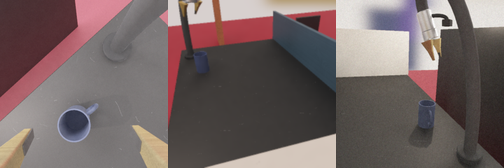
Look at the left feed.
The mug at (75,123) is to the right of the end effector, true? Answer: no
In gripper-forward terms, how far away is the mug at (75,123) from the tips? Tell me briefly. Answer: The gripper's remaining advance to be level with the mug at (75,123) is 27.2 centimeters.
